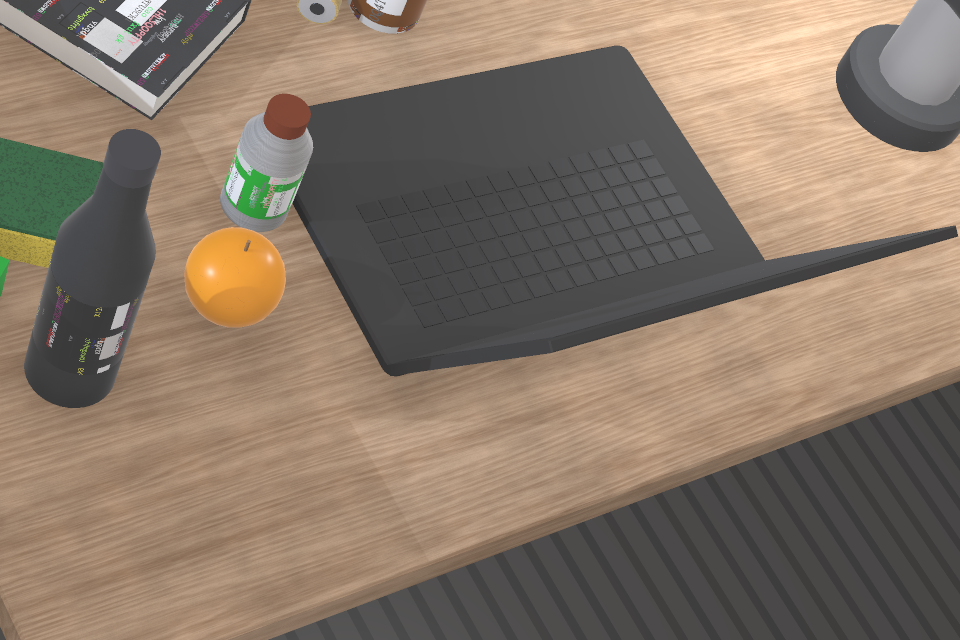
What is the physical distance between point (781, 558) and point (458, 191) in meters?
0.970

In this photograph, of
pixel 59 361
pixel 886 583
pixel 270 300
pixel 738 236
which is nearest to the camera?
pixel 59 361

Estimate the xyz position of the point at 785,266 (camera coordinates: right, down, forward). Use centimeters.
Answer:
(21.0, -3.7, 141.5)

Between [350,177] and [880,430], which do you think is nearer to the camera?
[350,177]

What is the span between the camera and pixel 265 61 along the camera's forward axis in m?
1.565

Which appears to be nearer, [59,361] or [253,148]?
[59,361]

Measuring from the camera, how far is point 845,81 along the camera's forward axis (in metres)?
1.737

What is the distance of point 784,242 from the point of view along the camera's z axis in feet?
5.348

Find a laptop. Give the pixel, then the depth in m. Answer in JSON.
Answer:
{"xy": [529, 214], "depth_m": 1.543}

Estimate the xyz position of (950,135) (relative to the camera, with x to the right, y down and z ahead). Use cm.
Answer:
(39.5, -15.5, 173.2)

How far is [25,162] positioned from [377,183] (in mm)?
262

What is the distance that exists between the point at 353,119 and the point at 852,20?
1.689 feet

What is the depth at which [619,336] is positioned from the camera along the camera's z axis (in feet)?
4.987

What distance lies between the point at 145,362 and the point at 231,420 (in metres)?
0.070

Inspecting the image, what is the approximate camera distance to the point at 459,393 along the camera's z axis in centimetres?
144.3

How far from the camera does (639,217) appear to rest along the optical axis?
5.175ft

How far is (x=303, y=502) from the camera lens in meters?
1.352

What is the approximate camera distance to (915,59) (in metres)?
1.695
